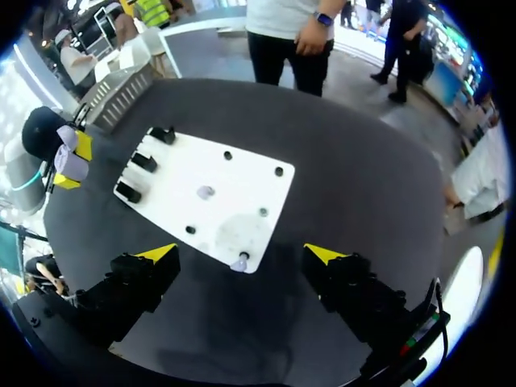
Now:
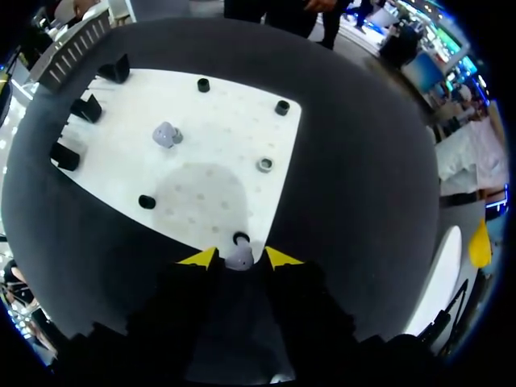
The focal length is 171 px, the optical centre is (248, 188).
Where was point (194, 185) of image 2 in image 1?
[220, 222]
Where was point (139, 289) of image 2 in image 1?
[175, 283]
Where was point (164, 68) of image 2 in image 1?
[200, 135]
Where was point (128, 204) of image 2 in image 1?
[179, 230]
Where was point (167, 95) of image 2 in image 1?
[203, 160]
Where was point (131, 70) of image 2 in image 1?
[176, 134]
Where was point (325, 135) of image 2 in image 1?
[311, 187]
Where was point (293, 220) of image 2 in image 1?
[281, 248]
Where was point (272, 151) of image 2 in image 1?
[268, 202]
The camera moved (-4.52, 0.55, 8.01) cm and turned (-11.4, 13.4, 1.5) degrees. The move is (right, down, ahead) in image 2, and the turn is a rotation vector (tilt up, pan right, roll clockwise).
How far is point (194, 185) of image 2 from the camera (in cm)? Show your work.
In image 1: (220, 222)
Lens distortion: small
With the camera's turn undone = (220, 222) rotated by (11.4, -13.4, -1.5) degrees = (178, 190)
Shift in x = 178 - 194 = -16 px
Pixels from centre = 178 - 248 = -70 px
Depth = (focal length * move right - pixels from centre * move ahead) / shift = (171 * (-4.52) - (-70) * 8.01) / (-16) = (-772.92 - (-560.7)) / (-16) = -212.22 / (-16) = 13.3 cm
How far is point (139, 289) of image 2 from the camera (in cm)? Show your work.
In image 1: (175, 283)
Lens distortion: too large to triangulate
Depth by eye ~ 11.4 cm
